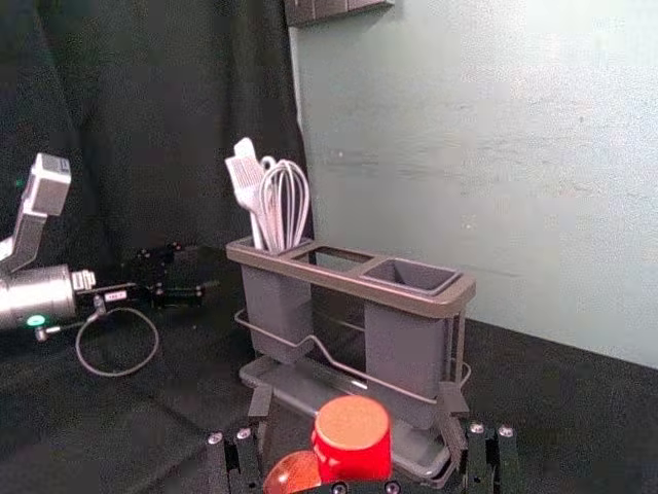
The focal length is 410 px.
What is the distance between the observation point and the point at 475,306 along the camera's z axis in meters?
0.882

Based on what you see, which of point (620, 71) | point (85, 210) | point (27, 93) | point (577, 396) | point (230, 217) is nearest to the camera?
point (577, 396)

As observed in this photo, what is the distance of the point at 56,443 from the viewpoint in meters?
0.379

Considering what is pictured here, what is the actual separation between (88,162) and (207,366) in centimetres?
53.9

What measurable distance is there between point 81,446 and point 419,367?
32.2 centimetres

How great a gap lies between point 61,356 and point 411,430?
17.69 inches

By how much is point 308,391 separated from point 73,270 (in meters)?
0.643

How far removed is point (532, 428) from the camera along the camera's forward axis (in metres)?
0.374

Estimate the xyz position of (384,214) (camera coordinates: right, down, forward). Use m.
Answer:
(0.131, -0.079, 0.957)

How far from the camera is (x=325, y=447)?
0.148 metres

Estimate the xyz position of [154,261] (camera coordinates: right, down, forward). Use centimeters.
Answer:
(-20.8, 1.7, 48.3)

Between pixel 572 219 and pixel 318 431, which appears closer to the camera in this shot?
pixel 318 431

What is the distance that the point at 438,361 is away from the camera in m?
0.304

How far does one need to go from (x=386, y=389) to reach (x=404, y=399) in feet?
0.057

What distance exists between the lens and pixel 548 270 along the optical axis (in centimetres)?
76.4

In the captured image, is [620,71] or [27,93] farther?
[27,93]

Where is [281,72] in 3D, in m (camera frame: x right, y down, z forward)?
(-0.112, -0.416, 0.956)

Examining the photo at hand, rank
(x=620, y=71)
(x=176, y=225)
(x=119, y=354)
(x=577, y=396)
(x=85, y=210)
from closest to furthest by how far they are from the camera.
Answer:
(x=577, y=396) < (x=119, y=354) < (x=620, y=71) < (x=85, y=210) < (x=176, y=225)

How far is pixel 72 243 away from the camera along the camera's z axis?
31.68 inches

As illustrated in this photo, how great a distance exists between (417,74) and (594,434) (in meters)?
0.682

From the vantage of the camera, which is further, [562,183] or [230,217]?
[230,217]

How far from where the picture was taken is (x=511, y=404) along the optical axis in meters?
0.406

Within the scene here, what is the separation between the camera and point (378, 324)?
12.32 inches
